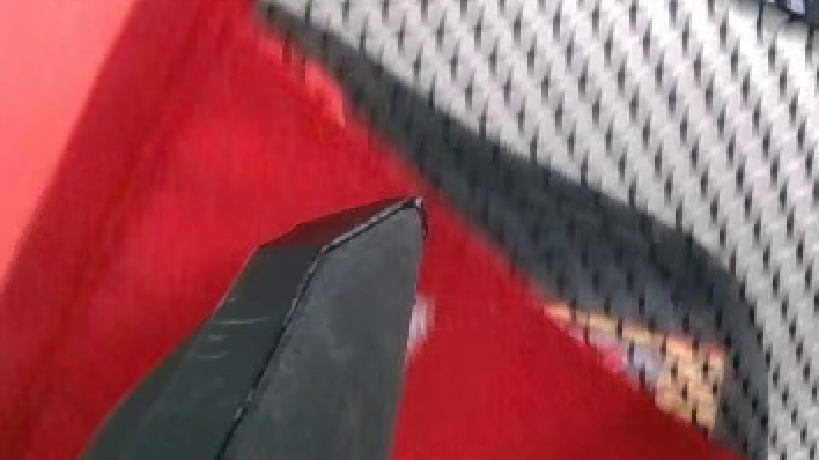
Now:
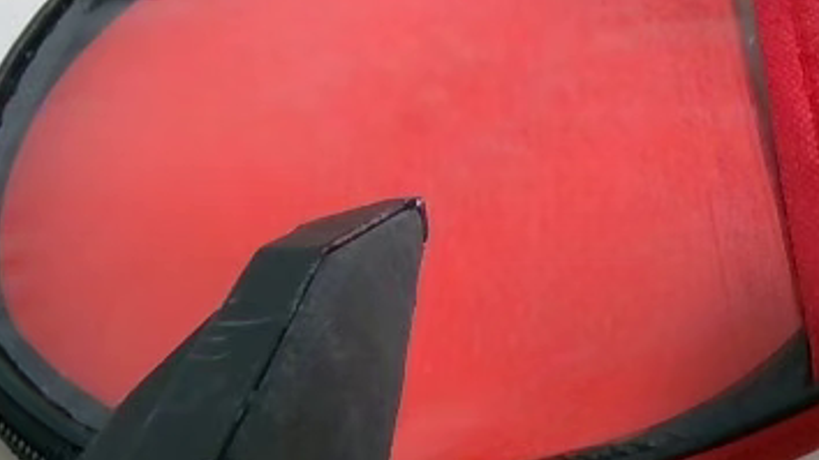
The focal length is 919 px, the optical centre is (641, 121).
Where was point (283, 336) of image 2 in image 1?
on the gripper
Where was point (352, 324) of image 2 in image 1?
on the gripper
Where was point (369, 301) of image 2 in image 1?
on the gripper
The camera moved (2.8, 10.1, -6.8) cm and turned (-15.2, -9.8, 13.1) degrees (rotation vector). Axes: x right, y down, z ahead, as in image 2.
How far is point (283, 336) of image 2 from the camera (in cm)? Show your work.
Match in image 1: it moves with the camera, so can't triangulate
Estimated depth ≈ 6.7 cm
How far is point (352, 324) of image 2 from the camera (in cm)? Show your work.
Match in image 1: it moves with the camera, so can't triangulate
Estimated depth ≈ 8.0 cm
